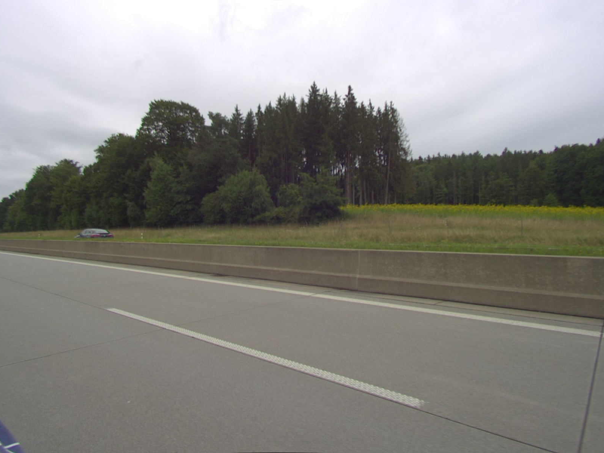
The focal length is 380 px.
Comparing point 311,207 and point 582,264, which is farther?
point 311,207

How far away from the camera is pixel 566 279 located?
267 inches

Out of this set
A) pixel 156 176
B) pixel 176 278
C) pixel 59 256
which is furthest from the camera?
pixel 156 176

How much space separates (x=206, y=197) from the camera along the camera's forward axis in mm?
64962

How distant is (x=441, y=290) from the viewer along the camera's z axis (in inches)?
316

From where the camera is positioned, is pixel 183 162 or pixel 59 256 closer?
pixel 59 256

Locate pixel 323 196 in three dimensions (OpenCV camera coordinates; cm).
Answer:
(277, -391, 5087)

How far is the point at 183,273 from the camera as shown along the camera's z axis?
12683 millimetres

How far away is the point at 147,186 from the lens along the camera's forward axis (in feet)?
238

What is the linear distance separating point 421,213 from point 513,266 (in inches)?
1808

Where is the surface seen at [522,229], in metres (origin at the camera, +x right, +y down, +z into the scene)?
(18.78, 0.24, 33.40)

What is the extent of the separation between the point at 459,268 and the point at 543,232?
88.7 feet

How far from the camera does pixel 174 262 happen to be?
47.1 ft

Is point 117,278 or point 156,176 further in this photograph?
point 156,176

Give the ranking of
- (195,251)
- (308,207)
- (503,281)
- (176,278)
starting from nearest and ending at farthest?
(503,281)
(176,278)
(195,251)
(308,207)

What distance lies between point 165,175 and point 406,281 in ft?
232

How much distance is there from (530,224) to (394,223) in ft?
45.1

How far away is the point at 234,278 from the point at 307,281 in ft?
9.50

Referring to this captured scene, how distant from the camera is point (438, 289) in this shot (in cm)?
806

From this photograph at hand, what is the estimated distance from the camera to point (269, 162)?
2994 inches

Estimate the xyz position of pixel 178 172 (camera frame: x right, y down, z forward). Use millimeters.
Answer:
(-25667, -10984, 76774)

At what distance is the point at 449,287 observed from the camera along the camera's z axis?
7.91 m

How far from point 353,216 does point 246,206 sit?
19307 mm
